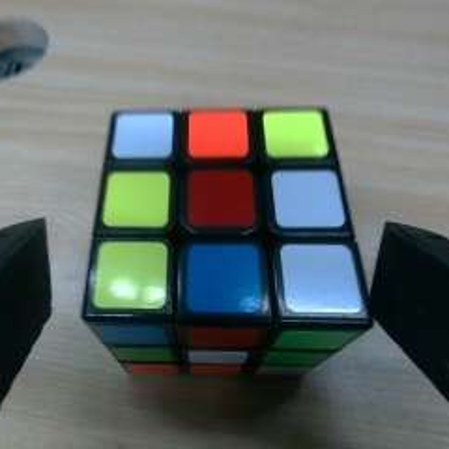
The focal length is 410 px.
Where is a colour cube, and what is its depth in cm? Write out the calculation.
Location: (227, 290)
Opposite edges: (94, 241), (352, 241)
Apparent span = 352 - 94 = 258 px
True span ~ 5.4 cm
Distance from the camera = focal length * true span / apparent span = 410 * 5.4 / 258 = 8.6 cm
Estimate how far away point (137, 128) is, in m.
0.101
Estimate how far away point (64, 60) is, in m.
0.201
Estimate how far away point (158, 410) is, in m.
0.121
